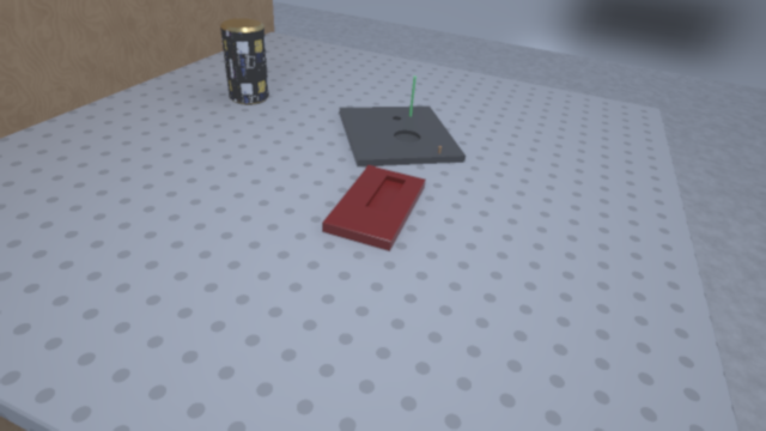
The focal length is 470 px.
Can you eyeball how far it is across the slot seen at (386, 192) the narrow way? 1.0 inches
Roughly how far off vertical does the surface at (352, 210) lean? 90°
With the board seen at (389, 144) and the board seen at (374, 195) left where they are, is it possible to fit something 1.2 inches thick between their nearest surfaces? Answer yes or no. no
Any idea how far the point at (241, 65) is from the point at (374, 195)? 13.4 inches
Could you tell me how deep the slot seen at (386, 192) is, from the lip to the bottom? 0.3 inches
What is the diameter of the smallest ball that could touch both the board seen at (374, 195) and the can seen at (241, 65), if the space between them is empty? 10.7 inches
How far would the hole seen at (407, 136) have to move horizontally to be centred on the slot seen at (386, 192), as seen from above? 6.5 inches
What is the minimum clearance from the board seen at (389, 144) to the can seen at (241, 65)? 5.0 inches
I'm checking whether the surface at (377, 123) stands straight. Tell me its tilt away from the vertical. 90°
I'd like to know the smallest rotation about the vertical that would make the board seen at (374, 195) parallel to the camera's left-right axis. 70°
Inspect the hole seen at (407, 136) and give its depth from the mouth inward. 0.3 inches
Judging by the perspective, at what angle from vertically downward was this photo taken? 54°
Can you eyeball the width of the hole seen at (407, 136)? 1.6 inches
